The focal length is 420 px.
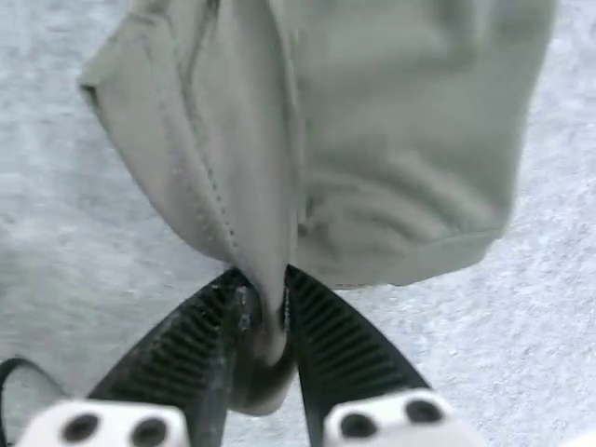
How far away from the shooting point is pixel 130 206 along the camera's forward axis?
0.540 feet

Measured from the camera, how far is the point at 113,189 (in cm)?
15.9

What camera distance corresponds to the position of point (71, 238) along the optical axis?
0.163 m

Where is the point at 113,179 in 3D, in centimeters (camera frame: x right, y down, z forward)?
(-6.7, -1.4, 15.7)

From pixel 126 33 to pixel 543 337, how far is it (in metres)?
0.346

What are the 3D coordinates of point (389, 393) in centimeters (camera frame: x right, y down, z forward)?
(1.9, 3.4, 8.2)

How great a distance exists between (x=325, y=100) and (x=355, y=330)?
0.326 feet

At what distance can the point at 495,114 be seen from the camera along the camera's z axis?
197 mm

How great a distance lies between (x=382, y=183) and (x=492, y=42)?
0.074 m

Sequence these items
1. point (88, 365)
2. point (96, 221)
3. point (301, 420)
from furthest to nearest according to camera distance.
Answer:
1. point (301, 420)
2. point (88, 365)
3. point (96, 221)

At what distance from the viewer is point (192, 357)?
0.092 metres

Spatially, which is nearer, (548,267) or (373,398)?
(373,398)

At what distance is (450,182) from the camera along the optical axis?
0.205 m

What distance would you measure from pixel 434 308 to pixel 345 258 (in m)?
0.091

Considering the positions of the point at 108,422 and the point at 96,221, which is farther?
the point at 96,221

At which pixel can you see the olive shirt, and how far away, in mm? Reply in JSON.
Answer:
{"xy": [372, 140], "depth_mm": 182}

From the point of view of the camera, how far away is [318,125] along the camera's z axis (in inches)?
6.80

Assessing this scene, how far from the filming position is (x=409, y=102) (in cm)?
17.9
